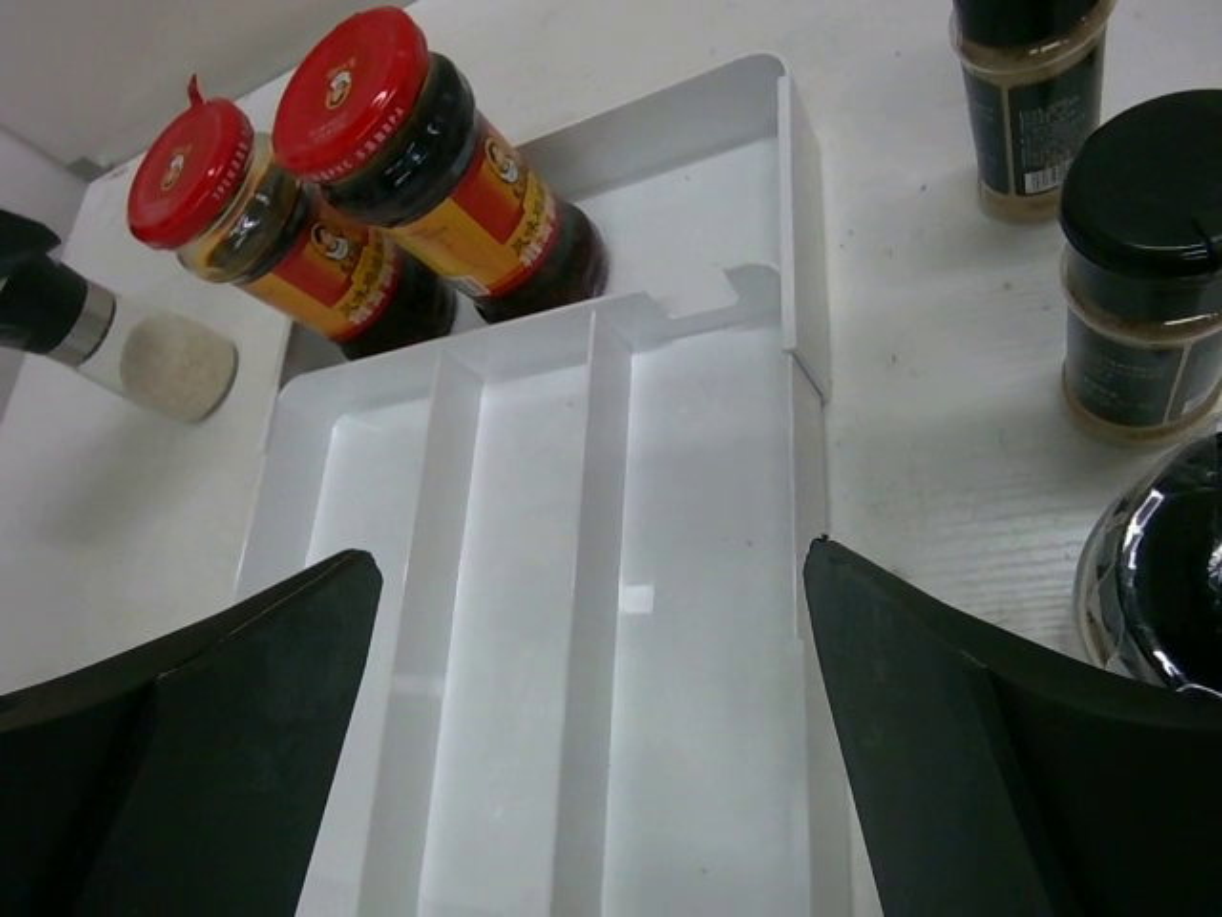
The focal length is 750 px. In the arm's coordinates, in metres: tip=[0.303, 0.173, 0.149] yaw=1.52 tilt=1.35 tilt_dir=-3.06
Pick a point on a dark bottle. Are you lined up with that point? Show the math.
Dark bottle: at (379, 123)
Where the gripper would land, going straight down: (791, 661)
Error right in the image ≈ -0.072 m
Error up in the image ≈ 0.153 m
Image right, in the arm's axes = (cos(yaw), sin(yaw)) = (cos(1.52), sin(1.52)) = (0.051, 0.999)
Image up, in the arm's axes = (-sin(yaw), cos(yaw)) = (-0.999, 0.051)
Move = error right × image right + error up × image up = -0.072 × (0.051, 0.999) + 0.153 × (-0.999, 0.051) = (-0.157, -0.064) m
Target = tip + move = (0.303, 0.173) + (-0.157, -0.064) = (0.146, 0.109) m
Length of the move = √((-0.157)² + (-0.064)²) = 0.170 m
Lined up (within 0.02 m)? 0.170 ≥ 0.02, so no
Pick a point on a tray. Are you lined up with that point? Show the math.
Tray: at (583, 491)
Where the gripper would land, going straight down: (791, 661)
Error right in the image ≈ -0.062 m
Error up in the image ≈ 0.064 m
Image right, in the arm's axes = (cos(yaw), sin(yaw)) = (cos(1.52), sin(1.52)) = (0.051, 0.999)
Image up, in the arm's axes = (-sin(yaw), cos(yaw)) = (-0.999, 0.051)
Move = error right × image right + error up × image up = -0.062 × (0.051, 0.999) + 0.064 × (-0.999, 0.051) = (-0.067, -0.059) m
Target = tip + move = (0.303, 0.173) + (-0.067, -0.059) = (0.236, 0.114) m
Length of the move = √((-0.067)² + (-0.059)²) = 0.089 m
Lined up (within 0.02 m)? 0.089 ≥ 0.02, so no
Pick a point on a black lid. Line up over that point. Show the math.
Black lid: at (44, 295)
Where the gripper would land, going straight down: (791, 661)
Error right in the image ≈ -0.338 m
Error up in the image ≈ 0.201 m
Image right, in the arm's axes = (cos(yaw), sin(yaw)) = (cos(1.52), sin(1.52)) = (0.051, 0.999)
Image up, in the arm's axes = (-sin(yaw), cos(yaw)) = (-0.999, 0.051)
Move = error right × image right + error up × image up = -0.338 × (0.051, 0.999) + 0.201 × (-0.999, 0.051) = (-0.218, -0.327) m
Target = tip + move = (0.303, 0.173) + (-0.218, -0.327) = (0.085, -0.154) m
Length of the move = √((-0.218)² + (-0.327)²) = 0.393 m
Already lined up (within 0.02 m)? 0.393 ≥ 0.02, so no
